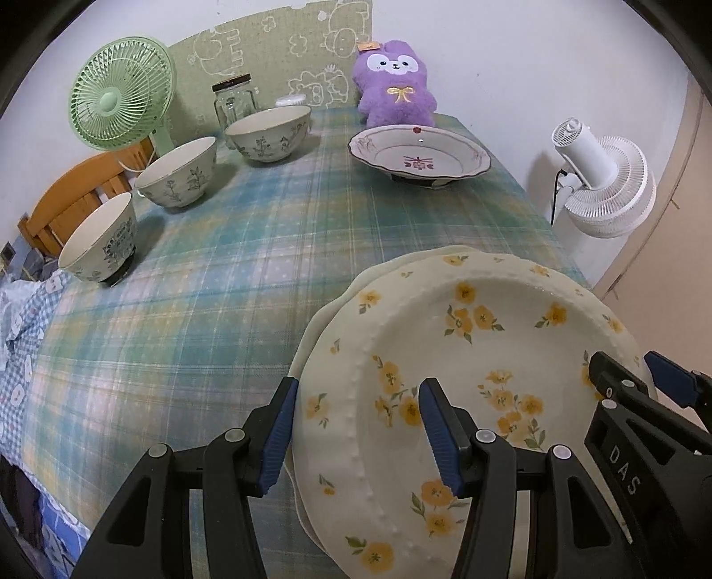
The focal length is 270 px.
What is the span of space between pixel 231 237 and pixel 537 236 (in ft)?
1.039

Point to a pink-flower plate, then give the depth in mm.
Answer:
(418, 151), 328 mm

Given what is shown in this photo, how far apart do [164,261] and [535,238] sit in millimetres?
393

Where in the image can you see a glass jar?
[234,100]

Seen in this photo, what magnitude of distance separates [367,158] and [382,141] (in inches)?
2.73

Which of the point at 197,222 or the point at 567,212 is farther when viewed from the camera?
the point at 567,212

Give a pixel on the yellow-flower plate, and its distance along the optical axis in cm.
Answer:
(450, 356), 14.2 cm

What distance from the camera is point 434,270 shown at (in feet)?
0.505

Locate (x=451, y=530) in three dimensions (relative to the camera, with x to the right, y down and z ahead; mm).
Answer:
(38, 89, 80)

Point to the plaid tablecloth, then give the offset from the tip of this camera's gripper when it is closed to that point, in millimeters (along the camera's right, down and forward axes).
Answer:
(213, 285), offset (-127, -57, 85)

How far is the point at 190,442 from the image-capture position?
0.466 feet

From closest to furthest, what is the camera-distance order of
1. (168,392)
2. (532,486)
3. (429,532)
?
(532,486)
(429,532)
(168,392)

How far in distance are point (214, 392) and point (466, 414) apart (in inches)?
6.18

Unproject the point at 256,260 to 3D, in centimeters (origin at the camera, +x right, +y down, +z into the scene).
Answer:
(-9.1, -4.5, 22.9)

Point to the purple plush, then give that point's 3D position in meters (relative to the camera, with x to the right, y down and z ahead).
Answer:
(395, 93), at (0.060, -0.355, 0.340)

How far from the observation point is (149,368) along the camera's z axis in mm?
172

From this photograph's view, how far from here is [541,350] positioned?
13.6cm

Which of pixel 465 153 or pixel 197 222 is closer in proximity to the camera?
pixel 197 222

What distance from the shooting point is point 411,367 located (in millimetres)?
134

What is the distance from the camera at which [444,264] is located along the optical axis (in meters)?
0.157

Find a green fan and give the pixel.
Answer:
(119, 93)

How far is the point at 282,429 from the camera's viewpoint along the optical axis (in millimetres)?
88

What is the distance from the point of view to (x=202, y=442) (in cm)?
14.2
